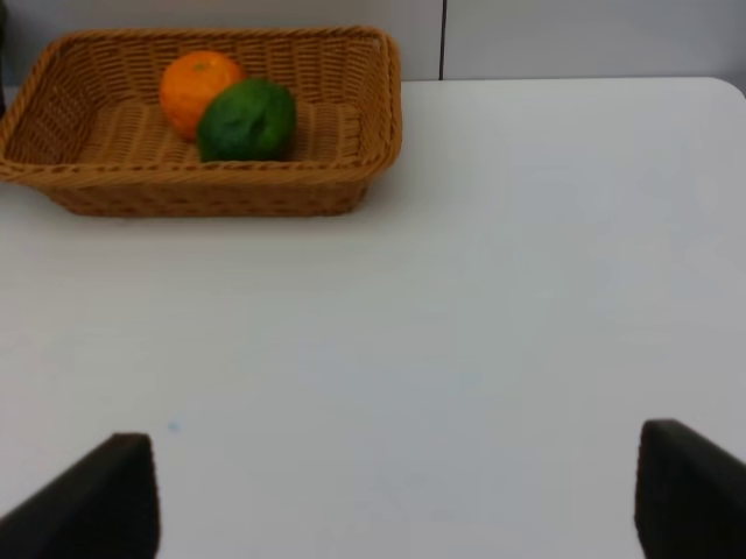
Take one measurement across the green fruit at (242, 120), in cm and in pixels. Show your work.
Actual size ≈ 7.1 cm
Endpoints: (200, 121), (296, 119)
Apparent size = sqrt((296 - 200)^2 + (121 - 119)^2) = 96 px
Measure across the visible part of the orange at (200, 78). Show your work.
Actual size ≈ 6.9 cm
Endpoints: (168, 118), (221, 54)
Apparent size = sqrt((221 - 168)^2 + (118 - 54)^2) = 83 px
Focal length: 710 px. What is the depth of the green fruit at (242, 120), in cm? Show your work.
Depth = focal length * actual size / apparent size = 710 * 7.1 / 96 = 52.5 cm
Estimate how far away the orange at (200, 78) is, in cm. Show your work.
Depth = focal length * actual size / apparent size = 710 * 6.9 / 83 = 59.0 cm
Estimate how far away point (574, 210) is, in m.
0.55
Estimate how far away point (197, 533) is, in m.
0.38
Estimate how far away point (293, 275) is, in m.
0.51
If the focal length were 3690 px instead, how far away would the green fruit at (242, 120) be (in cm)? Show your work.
Depth = focal length * actual size / apparent size = 3690 * 7.1 / 96 = 272.9 cm
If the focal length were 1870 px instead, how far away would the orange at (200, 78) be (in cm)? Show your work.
Depth = focal length * actual size / apparent size = 1870 * 6.9 / 83 = 155.5 cm
